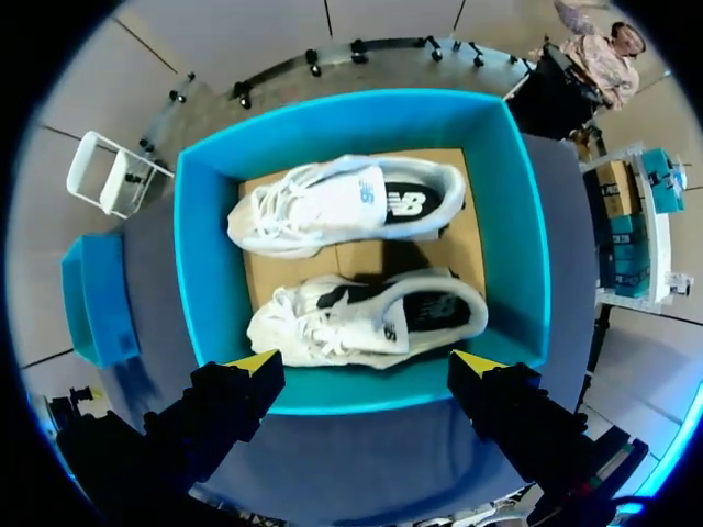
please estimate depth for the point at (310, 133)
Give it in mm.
I'd say 225 mm.
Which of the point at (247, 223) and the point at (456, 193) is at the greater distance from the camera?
The point at (247, 223) sits farther back.
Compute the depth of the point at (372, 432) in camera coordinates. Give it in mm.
Close to 334 mm.
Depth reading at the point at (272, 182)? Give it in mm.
I'd say 310 mm.
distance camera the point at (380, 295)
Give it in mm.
Approximately 220 mm.
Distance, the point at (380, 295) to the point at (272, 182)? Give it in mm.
Close to 237 mm.
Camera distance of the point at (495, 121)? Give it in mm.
Roughly 194 mm from the viewpoint.
